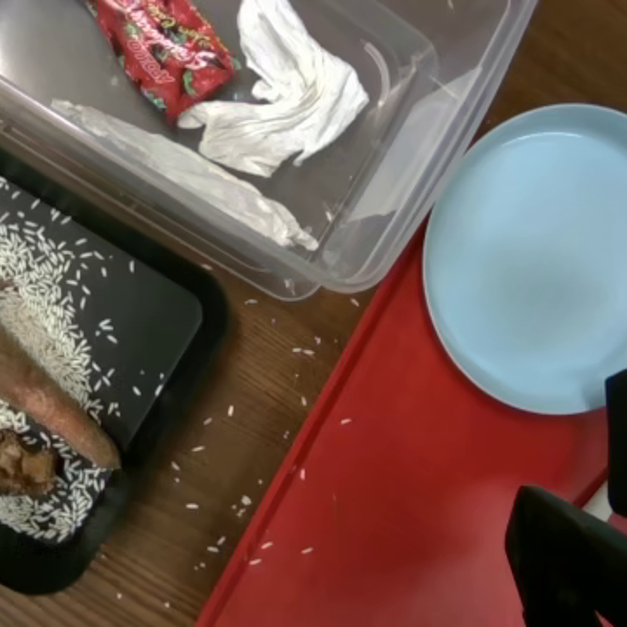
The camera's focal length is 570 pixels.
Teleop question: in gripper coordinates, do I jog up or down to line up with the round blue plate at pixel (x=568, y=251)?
The gripper should go down.
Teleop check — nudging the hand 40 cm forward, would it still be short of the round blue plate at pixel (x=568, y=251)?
No
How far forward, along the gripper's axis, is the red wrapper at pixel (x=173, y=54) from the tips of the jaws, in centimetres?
27 cm ahead.
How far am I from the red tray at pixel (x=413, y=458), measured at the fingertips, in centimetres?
Around 28 cm, I'd say.
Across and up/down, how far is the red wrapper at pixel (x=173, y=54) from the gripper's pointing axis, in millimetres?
Move 36 mm to the left and 65 mm up.
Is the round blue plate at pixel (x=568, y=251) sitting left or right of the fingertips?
The answer is right.
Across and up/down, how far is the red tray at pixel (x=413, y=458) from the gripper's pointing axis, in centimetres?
In gripper coordinates, pointing the fingers straight at the red tray at pixel (x=413, y=458) calls for a shift of 11 cm to the right and 16 cm down.
